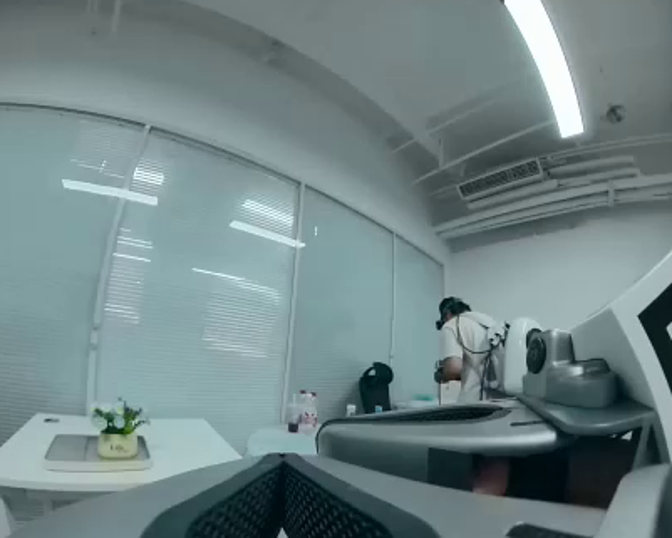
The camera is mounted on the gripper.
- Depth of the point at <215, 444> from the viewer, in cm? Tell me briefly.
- 72.3 centimeters.
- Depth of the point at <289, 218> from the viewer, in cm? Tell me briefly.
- 177.4 centimeters.
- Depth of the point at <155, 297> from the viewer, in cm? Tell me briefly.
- 107.7 centimeters.
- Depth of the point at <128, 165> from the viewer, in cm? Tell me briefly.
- 111.7 centimeters.
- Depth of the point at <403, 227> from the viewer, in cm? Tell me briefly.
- 275.7 centimeters.
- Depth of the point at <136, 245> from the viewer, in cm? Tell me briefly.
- 107.3 centimeters.
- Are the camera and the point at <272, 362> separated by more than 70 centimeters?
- Yes.
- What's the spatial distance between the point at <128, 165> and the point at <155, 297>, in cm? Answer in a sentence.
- I'd say 78.6 centimeters.
